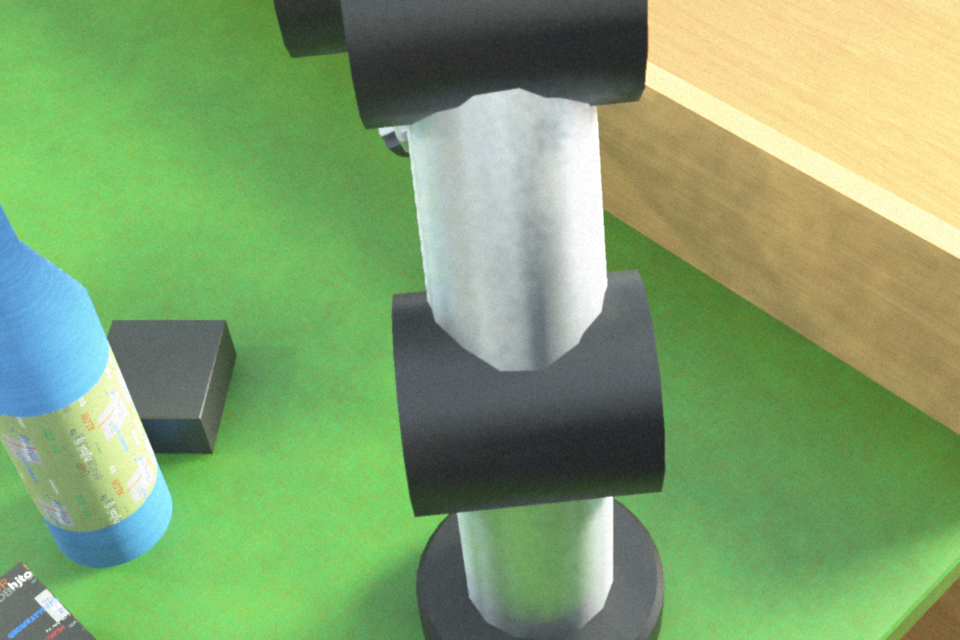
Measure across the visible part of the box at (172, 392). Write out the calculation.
Physical span: about 9.4 cm
Endpoints: (172, 320), (172, 453)
Span in pixels = 453 - 320 = 133 px
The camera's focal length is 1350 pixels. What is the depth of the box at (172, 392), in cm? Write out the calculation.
Depth = focal length * physical span / span in pixels = 1350 * 9.4 / 133 = 95.4 cm
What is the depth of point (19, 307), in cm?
69.7
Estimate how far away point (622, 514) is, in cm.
80.2
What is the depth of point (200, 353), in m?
0.91
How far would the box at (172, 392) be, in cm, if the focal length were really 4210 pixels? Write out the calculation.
Depth = focal length * physical span / span in pixels = 4210 * 9.4 / 133 = 297.5 cm
